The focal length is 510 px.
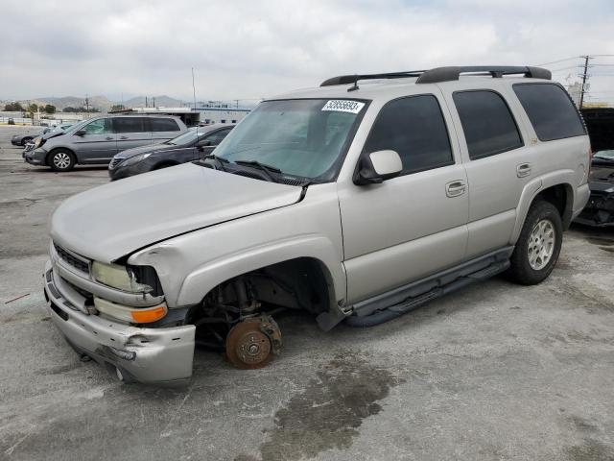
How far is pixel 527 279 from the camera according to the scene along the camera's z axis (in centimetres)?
479

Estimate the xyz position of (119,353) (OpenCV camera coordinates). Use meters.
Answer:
(-0.99, 0.65, 2.71)

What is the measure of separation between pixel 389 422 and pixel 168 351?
4.10 feet

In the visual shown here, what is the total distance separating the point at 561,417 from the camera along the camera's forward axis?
112 inches

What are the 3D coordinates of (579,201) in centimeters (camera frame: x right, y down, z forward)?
(271, -29, 510)

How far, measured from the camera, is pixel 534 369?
337cm

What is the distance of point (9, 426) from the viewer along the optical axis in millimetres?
2771

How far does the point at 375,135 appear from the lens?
350 cm

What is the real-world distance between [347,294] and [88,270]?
1.59 meters

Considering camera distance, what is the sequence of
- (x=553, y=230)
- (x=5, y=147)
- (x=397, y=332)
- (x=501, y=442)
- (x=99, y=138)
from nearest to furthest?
(x=501, y=442) → (x=397, y=332) → (x=553, y=230) → (x=99, y=138) → (x=5, y=147)

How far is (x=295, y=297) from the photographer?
346cm

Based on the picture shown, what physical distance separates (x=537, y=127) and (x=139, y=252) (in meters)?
3.71

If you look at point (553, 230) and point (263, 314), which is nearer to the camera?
point (263, 314)

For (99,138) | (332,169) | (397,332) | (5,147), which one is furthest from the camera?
(5,147)

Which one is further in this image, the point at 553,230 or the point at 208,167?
the point at 553,230

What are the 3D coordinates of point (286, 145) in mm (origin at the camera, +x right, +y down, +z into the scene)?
(-150, -617, 3736)

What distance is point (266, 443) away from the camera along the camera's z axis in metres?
2.64

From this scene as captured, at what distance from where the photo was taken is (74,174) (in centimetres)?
1456

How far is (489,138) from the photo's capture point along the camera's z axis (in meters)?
4.20

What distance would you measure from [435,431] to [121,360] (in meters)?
1.70

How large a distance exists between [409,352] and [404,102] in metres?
1.79

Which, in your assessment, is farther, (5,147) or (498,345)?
(5,147)

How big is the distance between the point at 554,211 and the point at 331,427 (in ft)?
10.8
